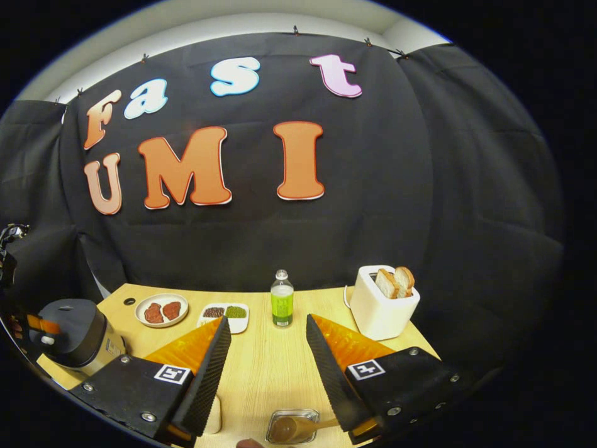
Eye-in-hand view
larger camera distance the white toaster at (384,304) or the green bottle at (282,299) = green bottle
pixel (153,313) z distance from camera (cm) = 50.2
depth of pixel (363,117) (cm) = 64.2
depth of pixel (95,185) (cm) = 52.7
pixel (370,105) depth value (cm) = 63.3
